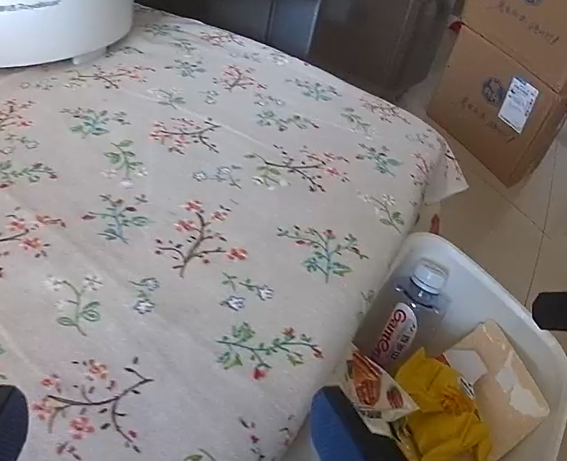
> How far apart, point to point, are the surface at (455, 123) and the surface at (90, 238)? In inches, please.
About 44.6 in.
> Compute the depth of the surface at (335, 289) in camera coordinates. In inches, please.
Roughly 9.8 in from the viewpoint.
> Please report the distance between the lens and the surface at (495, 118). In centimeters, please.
103.6 cm, roughly.
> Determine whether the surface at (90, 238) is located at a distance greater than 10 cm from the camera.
Yes
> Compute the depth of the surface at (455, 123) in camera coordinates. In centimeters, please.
About 113.8 cm.
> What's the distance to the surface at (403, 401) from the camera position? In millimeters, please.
Its depth is about 285 mm.
